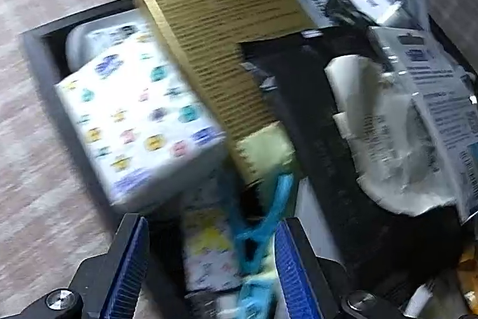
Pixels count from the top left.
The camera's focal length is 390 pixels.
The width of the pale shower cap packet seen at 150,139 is 5 cm.
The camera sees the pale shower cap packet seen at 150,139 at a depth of 16 cm.
